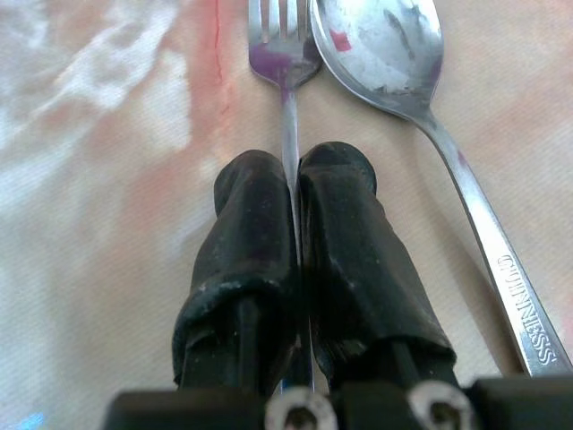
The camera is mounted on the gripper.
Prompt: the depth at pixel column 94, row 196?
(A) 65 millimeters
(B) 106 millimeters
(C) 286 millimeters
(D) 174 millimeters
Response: B

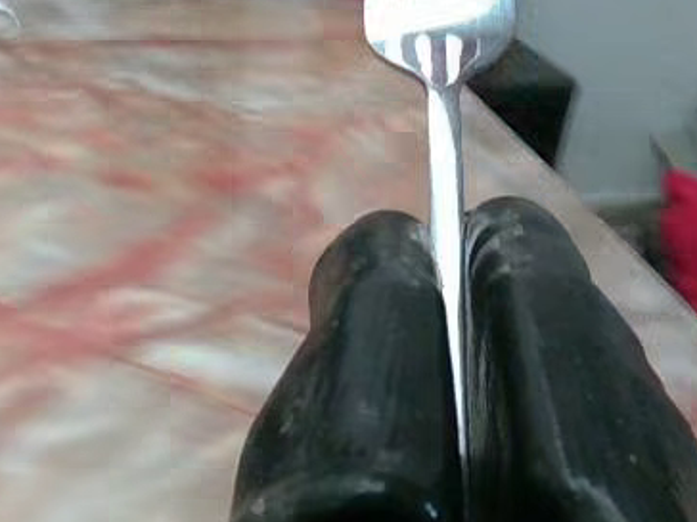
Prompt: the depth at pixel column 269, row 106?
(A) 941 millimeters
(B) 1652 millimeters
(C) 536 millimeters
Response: C

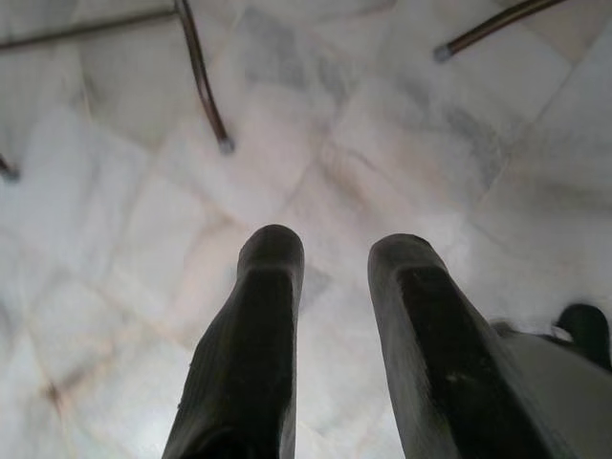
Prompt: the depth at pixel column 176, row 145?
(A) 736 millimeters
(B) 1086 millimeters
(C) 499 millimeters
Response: A

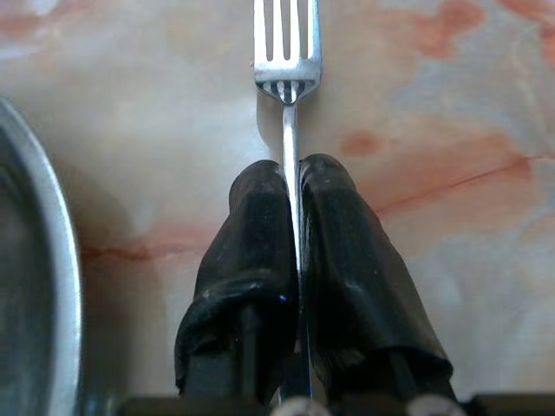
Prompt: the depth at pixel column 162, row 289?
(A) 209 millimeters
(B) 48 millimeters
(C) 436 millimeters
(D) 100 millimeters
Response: D

